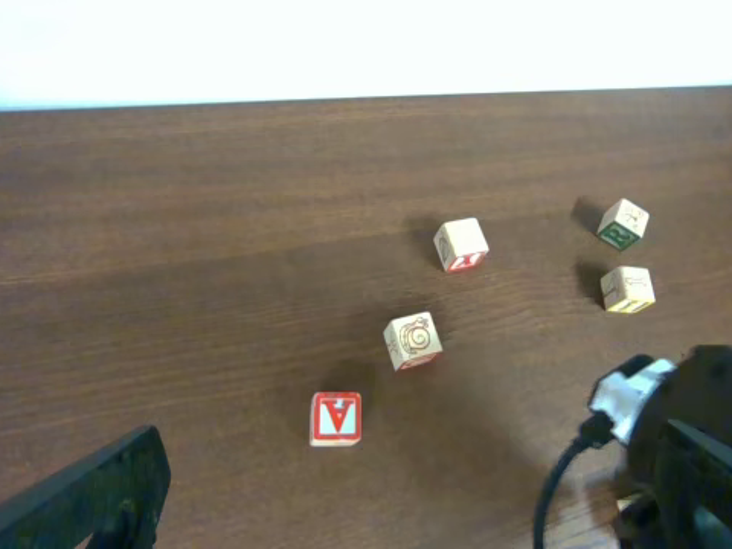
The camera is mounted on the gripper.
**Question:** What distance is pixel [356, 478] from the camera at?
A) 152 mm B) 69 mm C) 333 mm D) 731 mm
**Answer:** C)

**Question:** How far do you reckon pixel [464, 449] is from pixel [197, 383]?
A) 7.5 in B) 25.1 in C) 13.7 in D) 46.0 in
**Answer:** A)

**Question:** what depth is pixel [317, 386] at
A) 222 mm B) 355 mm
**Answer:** B)

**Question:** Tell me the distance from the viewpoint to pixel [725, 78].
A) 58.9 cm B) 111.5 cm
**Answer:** A)

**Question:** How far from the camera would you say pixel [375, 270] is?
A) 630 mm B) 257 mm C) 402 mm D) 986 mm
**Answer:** C)

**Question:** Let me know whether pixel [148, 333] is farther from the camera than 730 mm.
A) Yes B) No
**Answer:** B)

